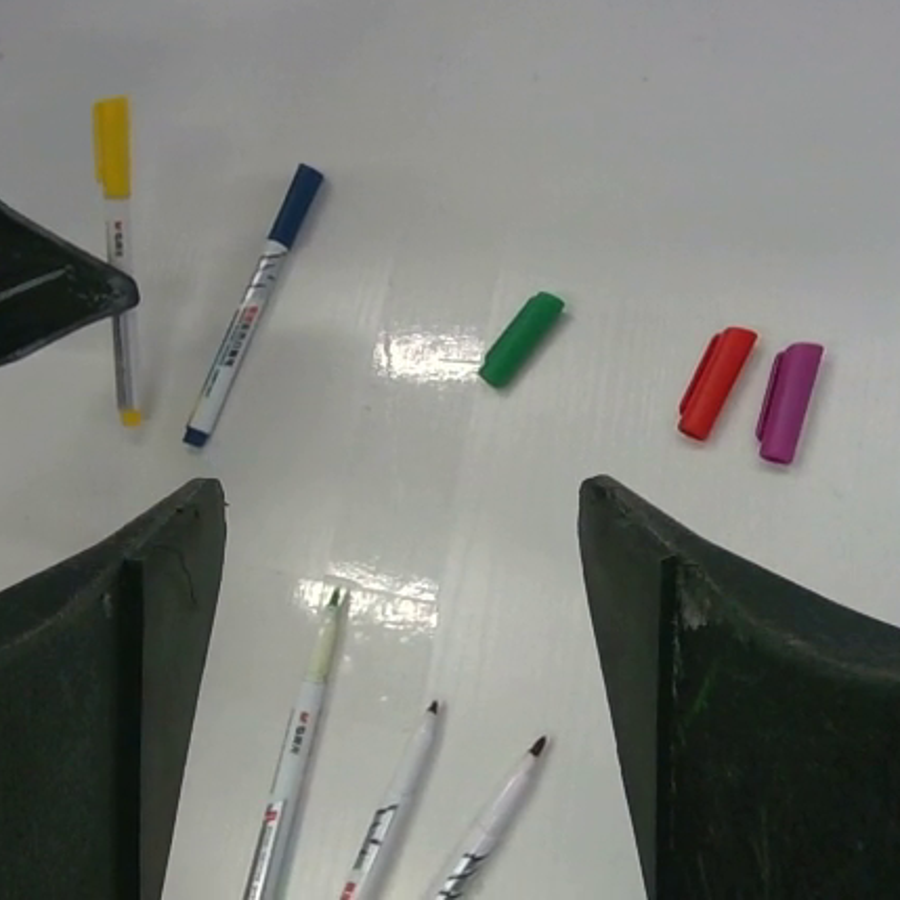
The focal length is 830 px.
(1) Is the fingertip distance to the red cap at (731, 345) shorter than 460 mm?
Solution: yes
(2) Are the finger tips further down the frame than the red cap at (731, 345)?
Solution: yes
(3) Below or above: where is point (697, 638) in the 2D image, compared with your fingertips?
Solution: below
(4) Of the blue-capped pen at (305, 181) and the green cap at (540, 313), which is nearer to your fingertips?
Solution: the green cap
